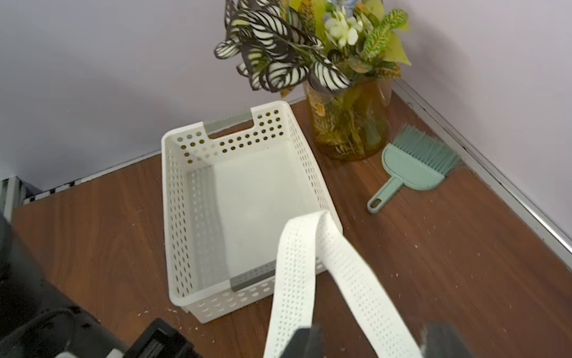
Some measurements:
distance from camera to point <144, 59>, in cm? 66.8 cm
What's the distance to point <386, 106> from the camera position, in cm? 59.8 cm
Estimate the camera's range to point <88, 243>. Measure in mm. 654 mm
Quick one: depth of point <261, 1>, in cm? 48.8 cm
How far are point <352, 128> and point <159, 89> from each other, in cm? 36.7 cm
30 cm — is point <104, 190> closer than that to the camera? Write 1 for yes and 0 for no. 0
